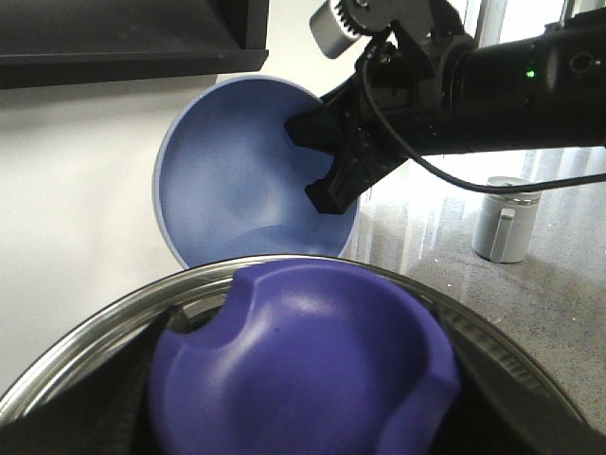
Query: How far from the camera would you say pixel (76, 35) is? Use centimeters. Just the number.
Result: 34.8
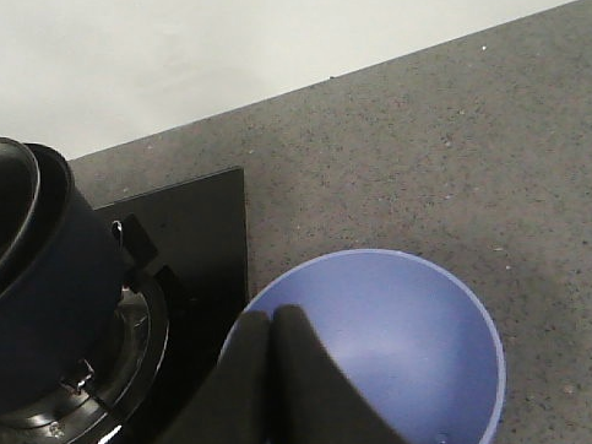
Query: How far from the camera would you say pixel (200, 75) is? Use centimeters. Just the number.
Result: 60.3
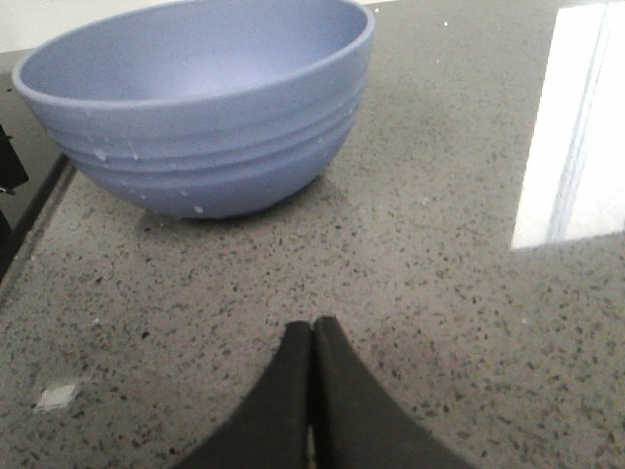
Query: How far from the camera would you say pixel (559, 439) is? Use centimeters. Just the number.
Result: 12.9
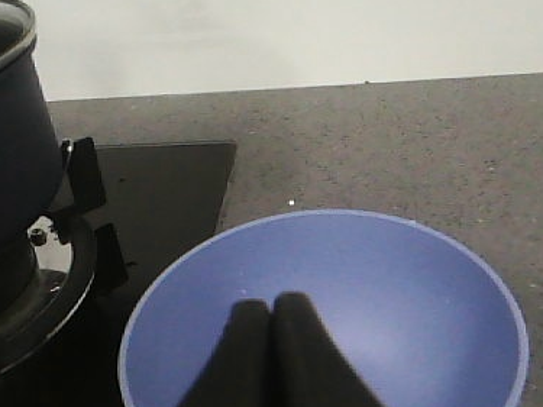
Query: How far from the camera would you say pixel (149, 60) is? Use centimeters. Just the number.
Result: 61.6
